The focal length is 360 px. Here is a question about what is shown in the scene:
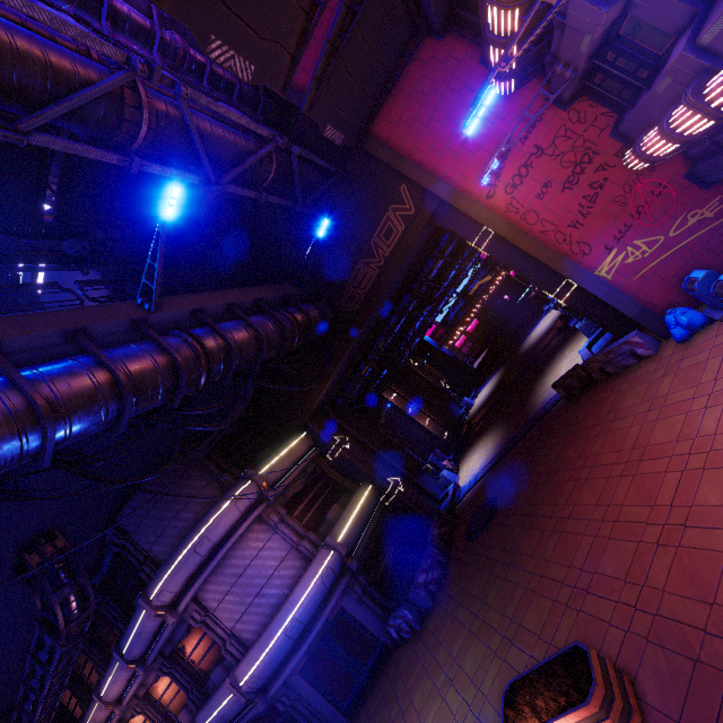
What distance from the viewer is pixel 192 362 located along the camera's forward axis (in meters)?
9.72

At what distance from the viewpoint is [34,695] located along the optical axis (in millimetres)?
14602

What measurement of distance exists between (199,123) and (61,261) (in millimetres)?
11777

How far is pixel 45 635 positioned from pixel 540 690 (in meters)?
15.9

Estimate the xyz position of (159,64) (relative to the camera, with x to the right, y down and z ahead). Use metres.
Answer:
(-5.41, -7.95, 9.70)

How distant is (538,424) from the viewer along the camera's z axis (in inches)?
658

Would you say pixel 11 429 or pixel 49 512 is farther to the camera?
pixel 49 512

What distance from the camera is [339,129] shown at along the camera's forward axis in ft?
39.1

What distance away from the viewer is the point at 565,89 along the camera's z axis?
1038 cm

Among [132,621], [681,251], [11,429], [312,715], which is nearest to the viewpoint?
[11,429]

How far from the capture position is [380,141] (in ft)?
43.4

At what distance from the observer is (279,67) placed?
8.49m

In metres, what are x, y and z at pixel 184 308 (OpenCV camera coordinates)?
(-5.14, -1.53, 10.52)

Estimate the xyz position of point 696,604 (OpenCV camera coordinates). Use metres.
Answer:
(5.43, 3.95, 5.86)

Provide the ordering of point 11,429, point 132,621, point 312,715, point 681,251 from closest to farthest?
point 11,429 < point 681,251 < point 312,715 < point 132,621

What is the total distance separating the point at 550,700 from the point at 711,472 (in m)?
5.26

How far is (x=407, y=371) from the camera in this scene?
35625 millimetres

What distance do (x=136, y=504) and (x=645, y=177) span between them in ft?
72.3

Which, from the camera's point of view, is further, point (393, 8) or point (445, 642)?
point (445, 642)

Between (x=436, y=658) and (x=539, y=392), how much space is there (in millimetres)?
13233

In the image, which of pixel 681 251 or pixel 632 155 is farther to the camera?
pixel 681 251

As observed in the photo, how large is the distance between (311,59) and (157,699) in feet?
101

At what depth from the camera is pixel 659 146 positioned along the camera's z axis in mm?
8984
